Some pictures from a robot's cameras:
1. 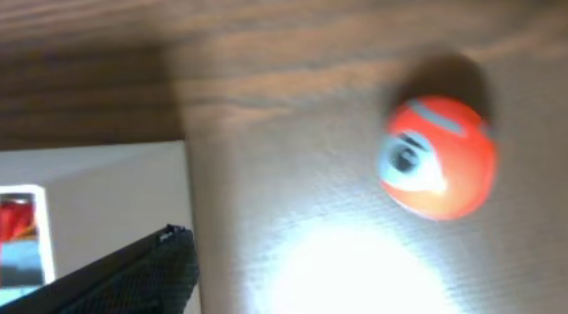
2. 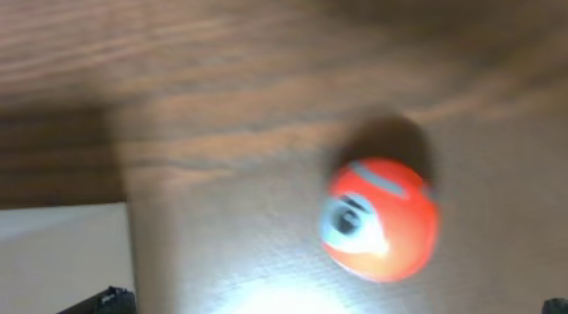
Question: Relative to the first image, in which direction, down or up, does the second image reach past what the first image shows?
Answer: up

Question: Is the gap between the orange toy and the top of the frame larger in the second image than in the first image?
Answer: yes

